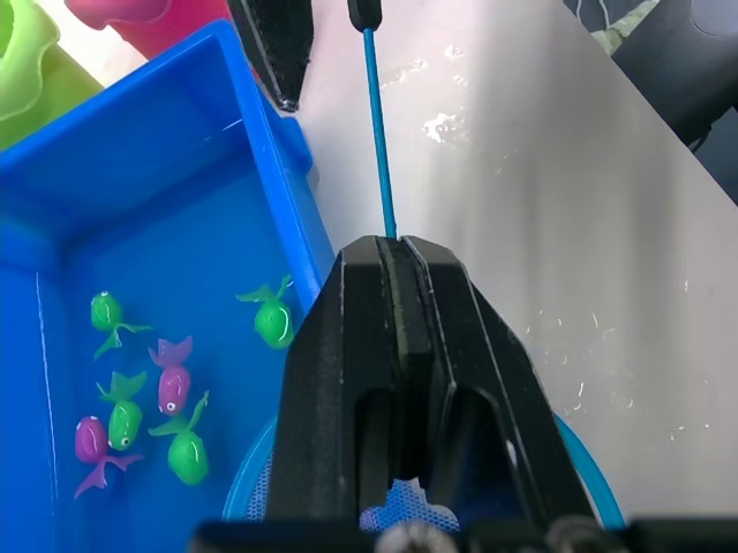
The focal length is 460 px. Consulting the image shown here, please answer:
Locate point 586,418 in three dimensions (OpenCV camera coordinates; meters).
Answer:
(0.096, 0.063, 0.197)

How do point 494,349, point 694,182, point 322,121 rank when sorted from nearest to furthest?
1. point 494,349
2. point 694,182
3. point 322,121

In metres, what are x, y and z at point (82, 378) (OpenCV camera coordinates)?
(-0.162, 0.059, 0.254)

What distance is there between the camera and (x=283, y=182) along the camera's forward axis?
182mm

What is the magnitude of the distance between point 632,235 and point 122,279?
0.287 metres

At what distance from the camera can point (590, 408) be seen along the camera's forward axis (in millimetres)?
198

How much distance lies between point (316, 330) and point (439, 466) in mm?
25

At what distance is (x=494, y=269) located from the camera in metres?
0.238

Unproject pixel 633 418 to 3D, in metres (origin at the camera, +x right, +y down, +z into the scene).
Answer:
(0.114, 0.061, 0.191)

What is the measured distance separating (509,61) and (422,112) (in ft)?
0.205

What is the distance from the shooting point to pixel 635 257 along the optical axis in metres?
0.218

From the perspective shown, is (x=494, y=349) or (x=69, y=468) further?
(x=69, y=468)

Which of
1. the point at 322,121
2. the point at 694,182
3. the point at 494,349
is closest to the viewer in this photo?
the point at 494,349

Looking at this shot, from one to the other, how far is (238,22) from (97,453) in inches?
8.61

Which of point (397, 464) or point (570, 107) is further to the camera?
point (570, 107)

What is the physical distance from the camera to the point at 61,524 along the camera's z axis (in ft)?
0.716

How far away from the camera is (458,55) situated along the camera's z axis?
29.7cm

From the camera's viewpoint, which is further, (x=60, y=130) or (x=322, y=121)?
(x=322, y=121)

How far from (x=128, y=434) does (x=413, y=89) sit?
262mm

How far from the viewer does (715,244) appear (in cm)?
20.8

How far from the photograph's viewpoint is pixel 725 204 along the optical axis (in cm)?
21.3

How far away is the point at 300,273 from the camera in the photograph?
0.162m

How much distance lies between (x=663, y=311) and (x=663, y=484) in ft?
0.242
